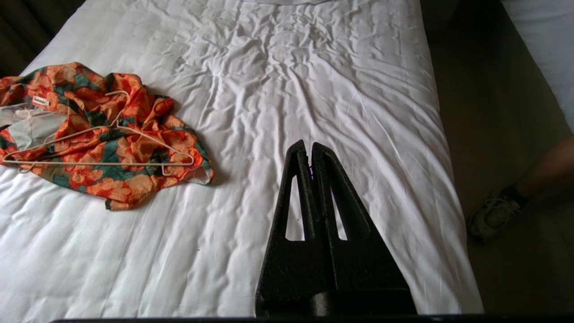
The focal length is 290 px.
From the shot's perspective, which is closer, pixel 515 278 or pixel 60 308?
pixel 60 308

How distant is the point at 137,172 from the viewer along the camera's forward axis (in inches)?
24.28

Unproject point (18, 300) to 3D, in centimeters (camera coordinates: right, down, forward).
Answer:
(-46.6, 23.4, 49.8)

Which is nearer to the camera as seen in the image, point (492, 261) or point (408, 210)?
point (408, 210)

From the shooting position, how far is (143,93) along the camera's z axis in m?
0.702

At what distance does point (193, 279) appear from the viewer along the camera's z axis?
511 millimetres

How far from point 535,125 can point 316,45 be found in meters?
1.101

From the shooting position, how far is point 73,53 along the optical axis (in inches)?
33.52

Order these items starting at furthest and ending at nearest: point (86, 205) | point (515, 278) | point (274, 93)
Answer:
point (515, 278) > point (274, 93) > point (86, 205)

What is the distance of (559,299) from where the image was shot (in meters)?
1.132

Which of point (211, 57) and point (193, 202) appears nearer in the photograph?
point (193, 202)

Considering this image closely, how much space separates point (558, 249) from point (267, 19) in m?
1.527

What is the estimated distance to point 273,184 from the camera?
608 millimetres

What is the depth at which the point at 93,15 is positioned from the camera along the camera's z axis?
3.127 ft

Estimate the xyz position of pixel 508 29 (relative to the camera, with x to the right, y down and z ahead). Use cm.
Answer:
(111.0, -67.8, 143.9)

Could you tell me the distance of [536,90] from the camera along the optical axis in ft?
4.093

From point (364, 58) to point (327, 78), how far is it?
5.30 inches

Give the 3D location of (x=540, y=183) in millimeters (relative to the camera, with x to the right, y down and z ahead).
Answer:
(899, 69, 1023)

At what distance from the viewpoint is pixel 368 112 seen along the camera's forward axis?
702 millimetres

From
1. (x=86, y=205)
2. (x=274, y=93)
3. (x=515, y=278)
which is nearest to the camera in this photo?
(x=86, y=205)

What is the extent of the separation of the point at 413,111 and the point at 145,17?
89.0cm

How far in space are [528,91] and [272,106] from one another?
50.39 inches

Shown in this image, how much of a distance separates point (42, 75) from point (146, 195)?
45.5cm
